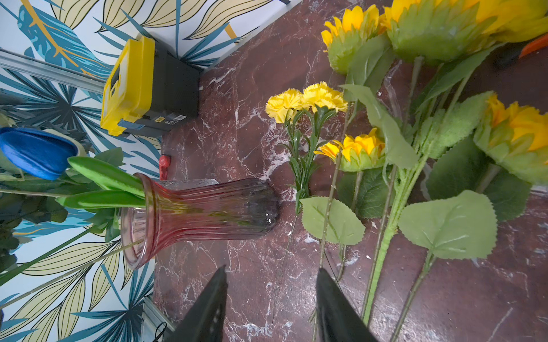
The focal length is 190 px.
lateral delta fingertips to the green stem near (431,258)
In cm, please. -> right by 18.1 cm
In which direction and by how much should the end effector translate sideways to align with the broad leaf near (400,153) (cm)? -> right by 12.6 cm
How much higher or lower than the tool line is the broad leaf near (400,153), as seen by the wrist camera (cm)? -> up by 1.7 cm
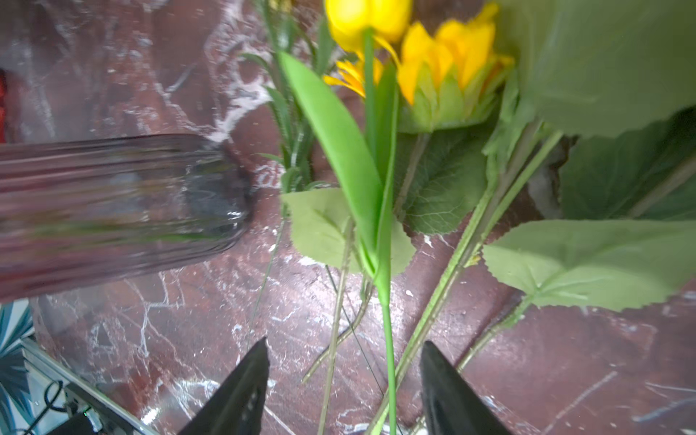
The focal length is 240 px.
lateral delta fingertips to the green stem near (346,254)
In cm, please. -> right by 0.2 cm
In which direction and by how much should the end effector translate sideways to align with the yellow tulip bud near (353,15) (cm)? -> right by 0.4 cm
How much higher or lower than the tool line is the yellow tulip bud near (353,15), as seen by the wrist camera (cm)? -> up by 11.0 cm
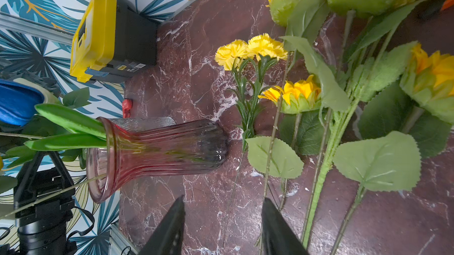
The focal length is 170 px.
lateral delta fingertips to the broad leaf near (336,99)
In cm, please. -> right by 12.3 cm
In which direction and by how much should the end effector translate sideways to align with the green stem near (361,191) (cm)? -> right by 16.5 cm
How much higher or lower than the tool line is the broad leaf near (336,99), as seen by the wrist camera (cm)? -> up by 1.6 cm
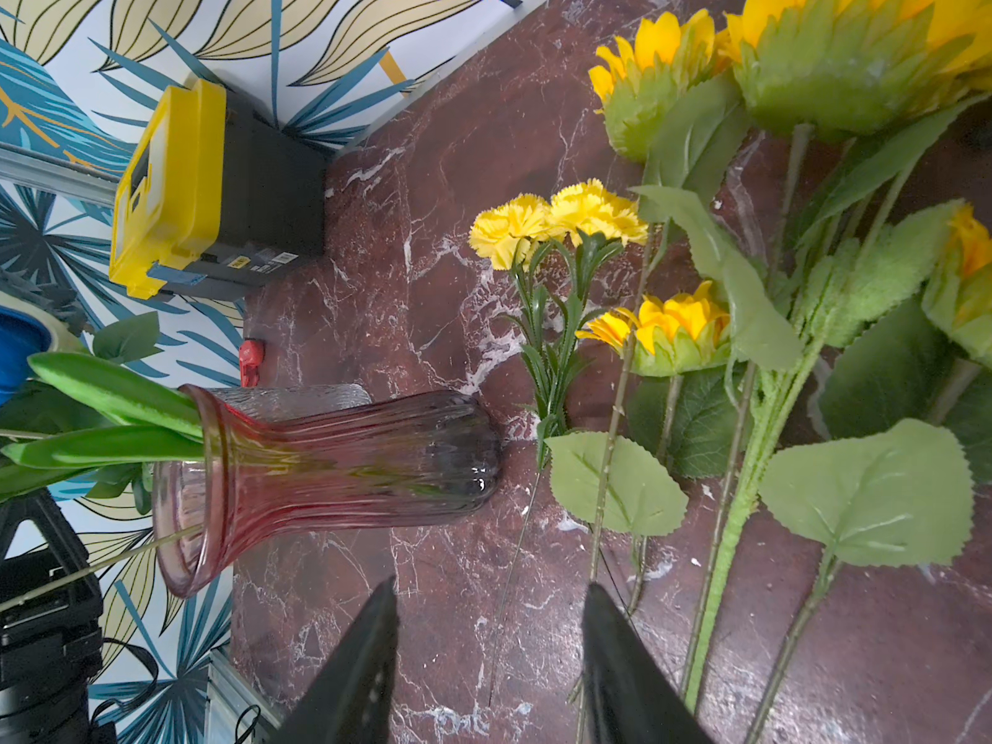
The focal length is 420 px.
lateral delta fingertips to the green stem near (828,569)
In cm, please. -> right by 16.7 cm
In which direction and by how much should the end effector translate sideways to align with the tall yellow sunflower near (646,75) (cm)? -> right by 8.5 cm
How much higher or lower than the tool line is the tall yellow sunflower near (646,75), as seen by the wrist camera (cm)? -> up by 11.8 cm
